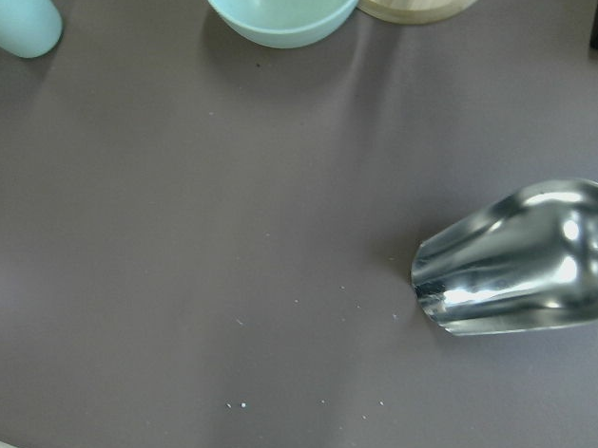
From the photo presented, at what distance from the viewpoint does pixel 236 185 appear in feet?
1.181

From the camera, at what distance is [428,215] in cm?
34.1

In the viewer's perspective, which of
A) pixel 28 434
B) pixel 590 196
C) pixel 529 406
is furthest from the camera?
pixel 28 434

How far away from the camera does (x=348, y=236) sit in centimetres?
34.4

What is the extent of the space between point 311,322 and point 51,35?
339 mm

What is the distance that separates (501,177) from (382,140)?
9.6 cm

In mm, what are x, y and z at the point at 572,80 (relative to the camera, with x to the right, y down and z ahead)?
(219, -115, 348)

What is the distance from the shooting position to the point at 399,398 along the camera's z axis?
1.052ft

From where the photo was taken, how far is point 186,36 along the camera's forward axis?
1.271 feet

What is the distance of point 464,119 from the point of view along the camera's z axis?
35.1cm

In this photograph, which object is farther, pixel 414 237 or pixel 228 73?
pixel 228 73

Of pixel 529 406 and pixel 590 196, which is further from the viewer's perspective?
pixel 529 406

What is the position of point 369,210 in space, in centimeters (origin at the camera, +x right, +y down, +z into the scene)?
(5.5, -1.1, 34.6)

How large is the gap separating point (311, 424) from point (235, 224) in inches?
6.39

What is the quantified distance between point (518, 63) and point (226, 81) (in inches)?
9.49

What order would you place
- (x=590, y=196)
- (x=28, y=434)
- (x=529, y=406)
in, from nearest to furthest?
(x=590, y=196), (x=529, y=406), (x=28, y=434)

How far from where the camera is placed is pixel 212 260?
35.1 cm

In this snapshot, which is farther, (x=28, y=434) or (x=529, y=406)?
(x=28, y=434)

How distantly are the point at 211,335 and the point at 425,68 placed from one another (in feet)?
0.905

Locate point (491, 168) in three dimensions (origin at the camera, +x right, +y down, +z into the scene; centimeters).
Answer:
(15.0, -4.3, 34.2)

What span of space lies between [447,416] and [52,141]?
389 mm

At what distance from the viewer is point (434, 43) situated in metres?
0.364

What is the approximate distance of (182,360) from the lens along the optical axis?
340 mm
